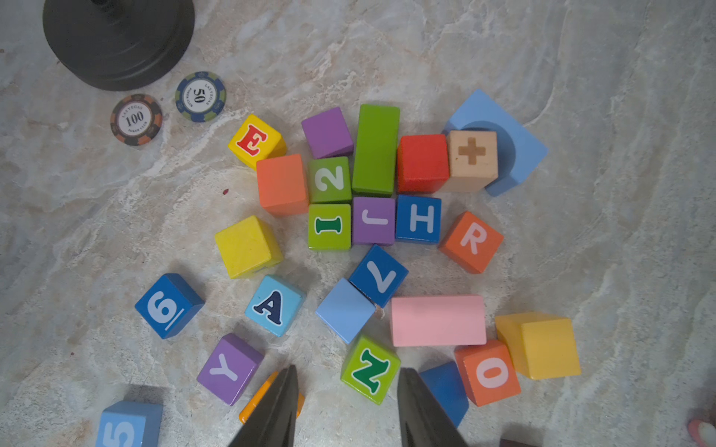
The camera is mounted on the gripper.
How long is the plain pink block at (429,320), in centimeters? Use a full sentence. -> In real life, the plain pink block at (429,320) is about 6.1 cm long.
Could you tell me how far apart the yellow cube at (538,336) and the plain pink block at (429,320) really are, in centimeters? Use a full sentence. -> A straight line from the yellow cube at (538,336) to the plain pink block at (429,320) would be 6.3 cm long.
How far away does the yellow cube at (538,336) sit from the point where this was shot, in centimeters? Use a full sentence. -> The camera sees the yellow cube at (538,336) at a depth of 15.0 cm.
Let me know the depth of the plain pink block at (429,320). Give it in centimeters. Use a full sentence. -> Relative to the camera, the plain pink block at (429,320) sits at a depth of 16.6 cm.
